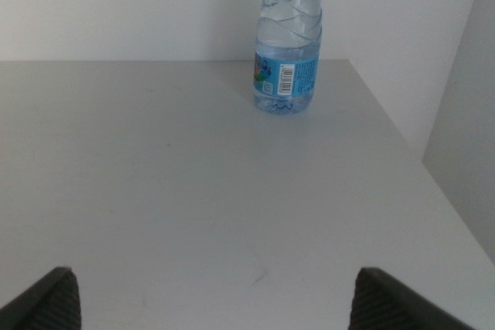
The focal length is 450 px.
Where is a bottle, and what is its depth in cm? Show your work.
Pixel: (290, 26)
Edges: (256, 52), (318, 56)
Size in the image = sqrt((318 - 256)^2 + (56 - 52)^2) = 62 px
Real size: about 6.1 cm
Depth = focal length * real size / size in the image = 450 * 6.1 / 62 = 44.3 cm
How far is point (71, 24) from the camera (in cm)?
58.1
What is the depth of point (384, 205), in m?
0.37
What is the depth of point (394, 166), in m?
0.42
